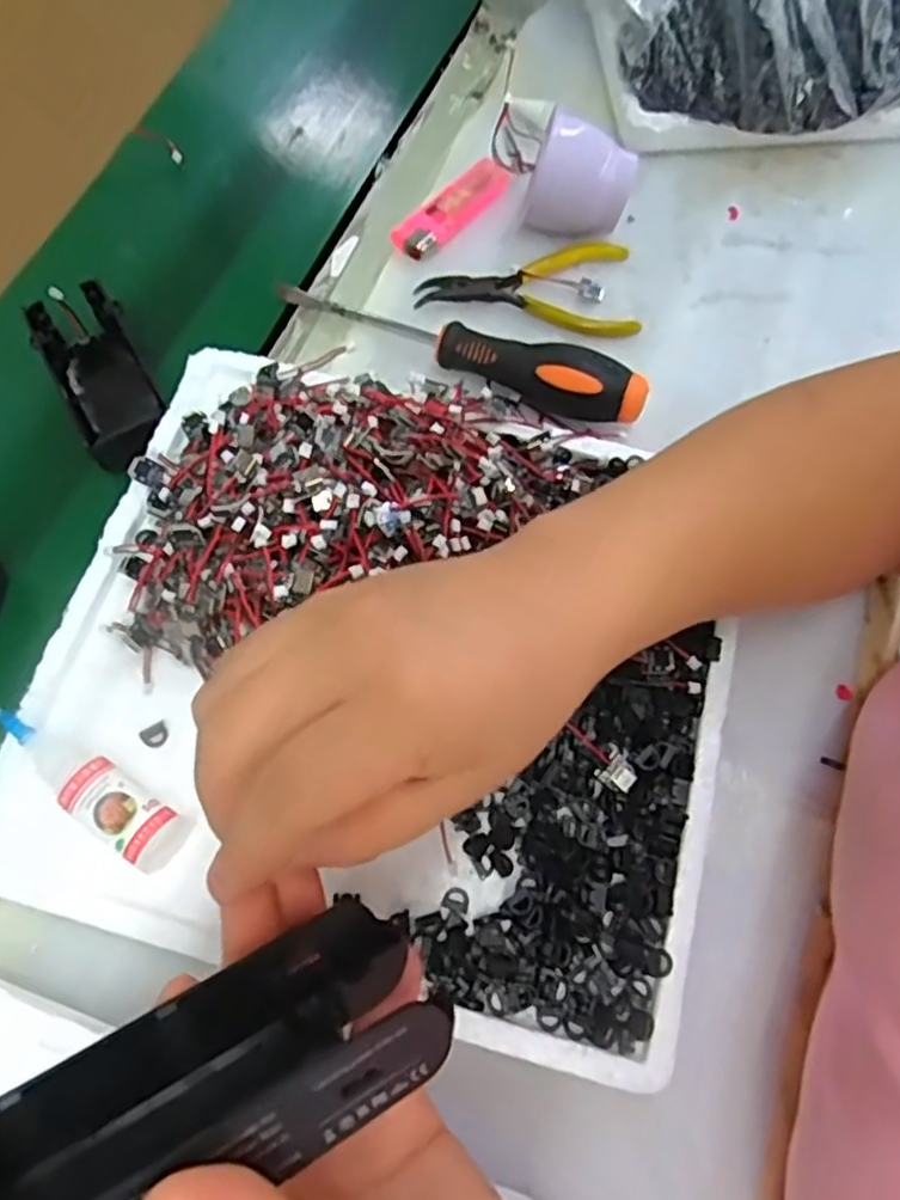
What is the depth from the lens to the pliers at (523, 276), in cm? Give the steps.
Edges: (415, 289), (640, 330)
Real size across the view ≈ 12.1 cm
Size in pixels = √((640 - 415)² + (330 - 289)²) = 229 px
Focal length ≈ 770 px
Distance = focal length · real size / size in pixels = 770 · 12.1 / 229 = 40.7 cm
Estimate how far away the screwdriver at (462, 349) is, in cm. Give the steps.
Edges: (279, 298), (649, 391)
Real size across the view ≈ 19.2 cm
Size in pixels = √((649 - 279)² + (391 - 298)²) = 382 px
Distance = focal length · real size / size in pixels = 770 · 19.2 / 382 = 38.7 cm
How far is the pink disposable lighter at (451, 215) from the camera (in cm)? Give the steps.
Edges: (399, 252), (504, 167)
Real size across the view ≈ 7.5 cm
Size in pixels = √((504 - 399)² + (252 - 167)²) = 135 px
Distance = focal length · real size / size in pixels = 770 · 7.5 / 135 = 42.8 cm
